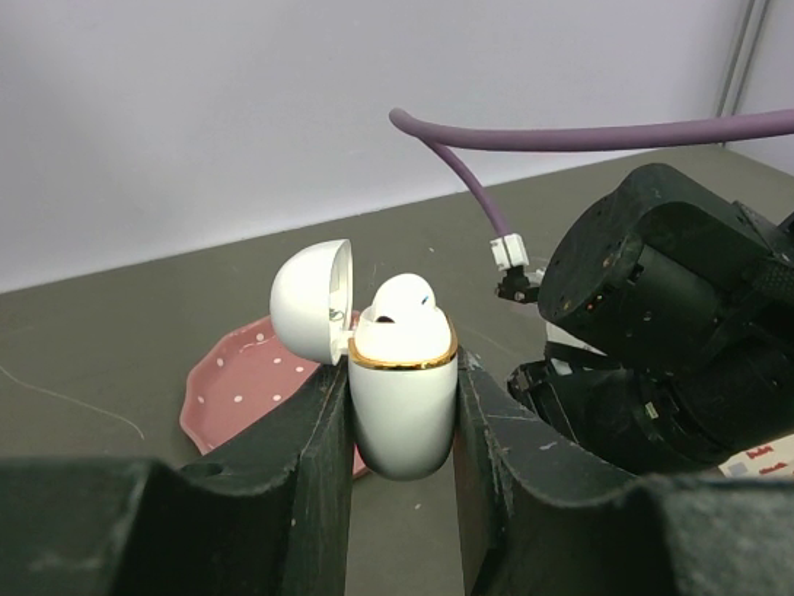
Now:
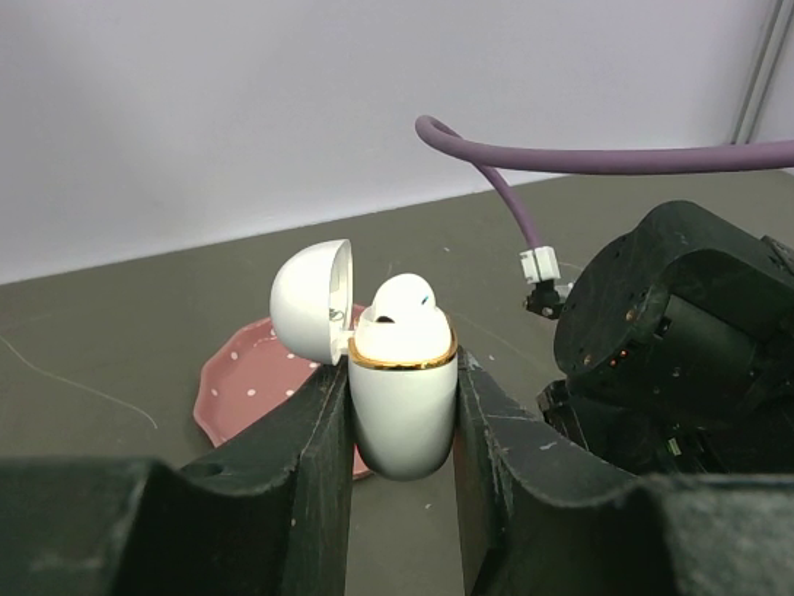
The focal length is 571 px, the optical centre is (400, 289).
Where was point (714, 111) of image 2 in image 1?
[692, 107]
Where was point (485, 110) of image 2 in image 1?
[466, 110]
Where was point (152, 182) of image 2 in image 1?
[133, 190]
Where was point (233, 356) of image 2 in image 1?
[219, 362]
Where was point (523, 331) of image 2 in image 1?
[509, 329]
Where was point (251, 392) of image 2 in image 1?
[238, 399]
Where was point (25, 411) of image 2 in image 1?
[9, 425]
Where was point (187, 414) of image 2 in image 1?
[173, 422]
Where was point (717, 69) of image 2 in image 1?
[694, 65]
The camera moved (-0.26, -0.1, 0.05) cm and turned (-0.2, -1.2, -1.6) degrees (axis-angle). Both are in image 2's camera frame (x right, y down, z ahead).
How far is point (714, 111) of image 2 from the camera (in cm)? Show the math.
Match in image 1: (692, 107)
Lens distortion: small
Corrected for the turn = (692, 107) rotated by (0.2, 1.2, 1.6) degrees = (713, 111)
Parallax in x = 713 − 714 = -1 px, too small to triangulate
Estimated depth ≈ 90.1 cm
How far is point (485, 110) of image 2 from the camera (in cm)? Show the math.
Match in image 1: (466, 110)
Lens distortion: small
Corrected for the turn = (466, 110) rotated by (0.2, 1.2, 1.6) degrees = (483, 109)
Parallax in x = 483 − 485 = -2 px, too small to triangulate
Estimated depth ≈ 75.3 cm
